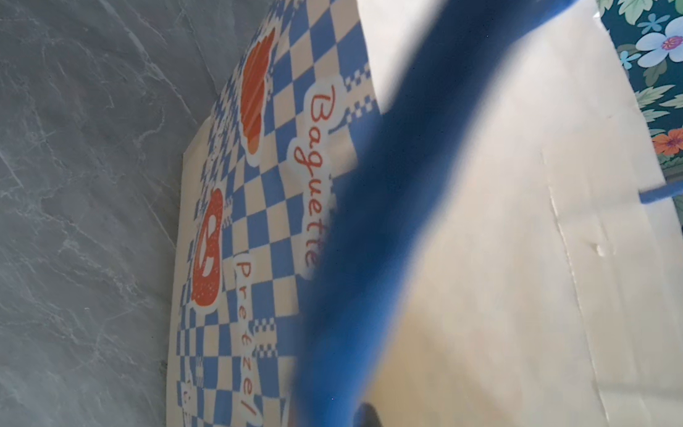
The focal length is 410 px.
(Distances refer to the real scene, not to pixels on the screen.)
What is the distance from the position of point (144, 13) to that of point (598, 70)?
1.197 ft

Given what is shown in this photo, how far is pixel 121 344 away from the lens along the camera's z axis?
30.3 centimetres

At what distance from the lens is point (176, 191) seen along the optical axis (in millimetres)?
347

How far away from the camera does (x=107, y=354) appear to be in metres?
0.30

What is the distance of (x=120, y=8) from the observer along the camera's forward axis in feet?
1.17

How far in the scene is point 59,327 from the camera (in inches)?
11.28

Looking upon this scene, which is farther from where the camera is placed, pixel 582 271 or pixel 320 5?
pixel 582 271

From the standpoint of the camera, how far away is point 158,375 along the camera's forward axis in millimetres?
310

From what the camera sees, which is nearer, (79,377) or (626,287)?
(626,287)

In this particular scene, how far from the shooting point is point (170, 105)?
0.36 metres

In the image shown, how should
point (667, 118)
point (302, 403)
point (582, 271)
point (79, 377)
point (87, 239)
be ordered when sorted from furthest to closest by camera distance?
point (667, 118) → point (87, 239) → point (79, 377) → point (582, 271) → point (302, 403)

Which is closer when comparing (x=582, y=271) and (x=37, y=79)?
(x=582, y=271)

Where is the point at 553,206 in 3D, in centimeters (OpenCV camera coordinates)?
(9.5, -0.3, 18.4)

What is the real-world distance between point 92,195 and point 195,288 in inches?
8.24

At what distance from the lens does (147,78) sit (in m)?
0.36

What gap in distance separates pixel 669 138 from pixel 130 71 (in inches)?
34.75

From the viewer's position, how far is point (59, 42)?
32.6 cm

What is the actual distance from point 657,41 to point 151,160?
2.168 ft

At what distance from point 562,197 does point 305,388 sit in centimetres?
15.2

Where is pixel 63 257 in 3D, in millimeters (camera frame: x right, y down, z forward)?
(-198, 28, 296)

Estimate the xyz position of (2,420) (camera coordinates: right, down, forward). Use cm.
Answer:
(-21.0, 11.9, 26.2)

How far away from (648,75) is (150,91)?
693 millimetres

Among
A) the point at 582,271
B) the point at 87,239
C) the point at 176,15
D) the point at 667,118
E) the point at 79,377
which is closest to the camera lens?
the point at 582,271
